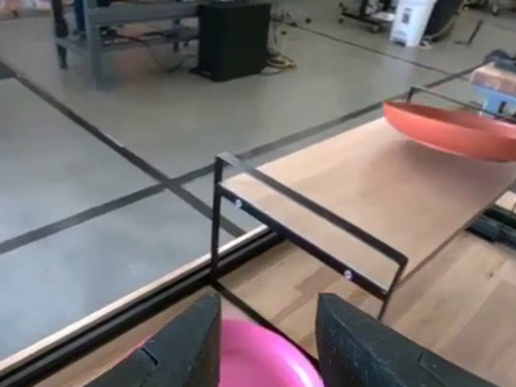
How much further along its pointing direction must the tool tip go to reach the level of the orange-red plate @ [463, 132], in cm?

Looks like 37.9 cm.

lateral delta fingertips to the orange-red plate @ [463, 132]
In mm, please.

232 mm to the right, roughly.

